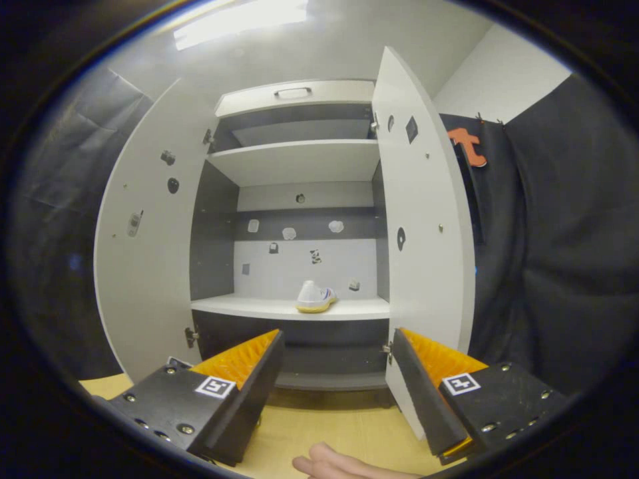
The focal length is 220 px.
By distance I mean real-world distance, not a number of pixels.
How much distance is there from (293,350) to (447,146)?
0.719m

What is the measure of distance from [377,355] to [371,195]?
0.609m

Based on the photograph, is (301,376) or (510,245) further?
(510,245)

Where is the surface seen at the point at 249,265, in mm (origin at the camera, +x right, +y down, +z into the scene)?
(-255, 103, 734)

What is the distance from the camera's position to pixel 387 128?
1.197 ft

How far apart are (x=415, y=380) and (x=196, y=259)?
1.852 feet

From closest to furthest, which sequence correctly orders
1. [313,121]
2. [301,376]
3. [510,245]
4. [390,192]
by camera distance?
[390,192] → [301,376] → [313,121] → [510,245]

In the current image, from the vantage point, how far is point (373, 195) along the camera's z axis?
73.3cm

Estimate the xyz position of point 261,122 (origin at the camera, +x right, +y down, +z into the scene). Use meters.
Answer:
(-0.195, -0.432, 0.579)

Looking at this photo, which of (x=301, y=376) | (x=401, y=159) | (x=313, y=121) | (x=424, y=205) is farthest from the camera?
(x=313, y=121)

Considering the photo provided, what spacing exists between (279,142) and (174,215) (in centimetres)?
50.7

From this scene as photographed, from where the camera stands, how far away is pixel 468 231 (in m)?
0.155

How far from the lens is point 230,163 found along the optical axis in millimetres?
578

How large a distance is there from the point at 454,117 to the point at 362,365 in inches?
55.35

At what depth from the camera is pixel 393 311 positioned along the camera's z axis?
1.210ft

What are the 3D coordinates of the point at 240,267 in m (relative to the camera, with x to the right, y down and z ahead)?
(-0.289, 0.112, 0.734)

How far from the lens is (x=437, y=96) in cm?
164.0

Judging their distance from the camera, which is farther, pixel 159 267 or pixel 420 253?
pixel 159 267

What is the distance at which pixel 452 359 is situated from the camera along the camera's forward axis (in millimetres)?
81

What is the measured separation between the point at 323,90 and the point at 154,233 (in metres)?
0.628

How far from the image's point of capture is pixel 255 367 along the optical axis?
91 millimetres

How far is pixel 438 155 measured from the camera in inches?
7.13
